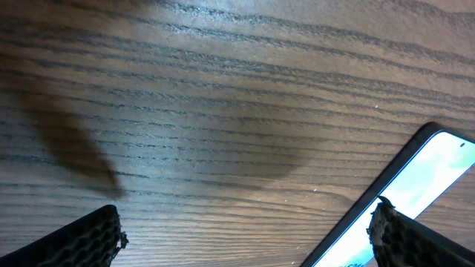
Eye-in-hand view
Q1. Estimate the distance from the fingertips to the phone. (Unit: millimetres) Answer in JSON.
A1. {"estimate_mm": 143}

